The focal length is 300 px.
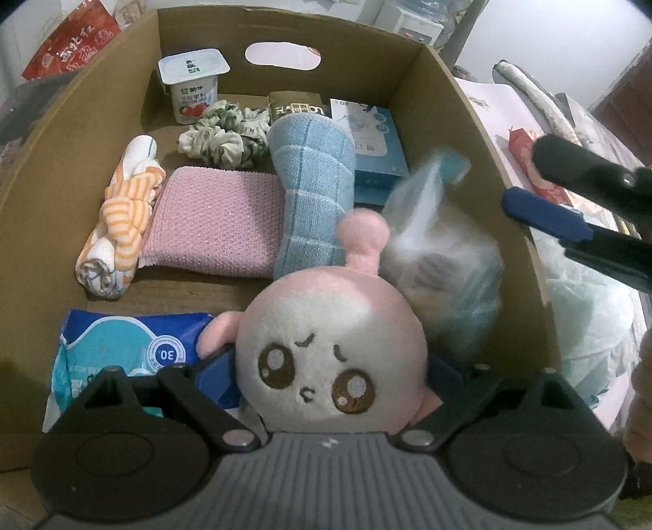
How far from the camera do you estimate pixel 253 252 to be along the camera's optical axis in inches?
7.51

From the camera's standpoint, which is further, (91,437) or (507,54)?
(507,54)

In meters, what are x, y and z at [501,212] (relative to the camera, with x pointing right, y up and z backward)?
(0.107, 0.041, -0.165)

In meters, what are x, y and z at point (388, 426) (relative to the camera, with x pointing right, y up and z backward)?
(0.023, -0.059, -0.110)

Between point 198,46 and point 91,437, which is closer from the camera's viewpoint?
point 91,437

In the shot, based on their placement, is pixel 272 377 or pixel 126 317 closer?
pixel 272 377

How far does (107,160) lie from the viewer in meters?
0.175

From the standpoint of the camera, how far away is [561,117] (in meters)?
0.424

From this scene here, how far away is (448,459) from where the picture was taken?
0.167ft

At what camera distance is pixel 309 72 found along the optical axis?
0.269 m

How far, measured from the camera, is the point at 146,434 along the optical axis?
0.054 m

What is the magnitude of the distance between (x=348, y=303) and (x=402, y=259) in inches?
1.74

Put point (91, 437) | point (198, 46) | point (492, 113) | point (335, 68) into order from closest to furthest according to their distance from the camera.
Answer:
point (91, 437) < point (198, 46) < point (335, 68) < point (492, 113)

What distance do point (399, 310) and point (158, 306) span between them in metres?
0.167

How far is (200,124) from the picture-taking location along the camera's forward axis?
0.743 feet

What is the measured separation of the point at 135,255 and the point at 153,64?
0.204m

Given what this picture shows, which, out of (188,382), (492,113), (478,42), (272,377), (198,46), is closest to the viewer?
(188,382)

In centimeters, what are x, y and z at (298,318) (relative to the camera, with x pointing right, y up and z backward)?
(-1.2, -1.5, -11.4)

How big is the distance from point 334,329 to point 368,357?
1.6 centimetres

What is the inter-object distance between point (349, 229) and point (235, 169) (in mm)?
147

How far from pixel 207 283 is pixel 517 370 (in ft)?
0.687

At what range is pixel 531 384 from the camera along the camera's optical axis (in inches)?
2.99

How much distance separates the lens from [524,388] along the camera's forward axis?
75 mm
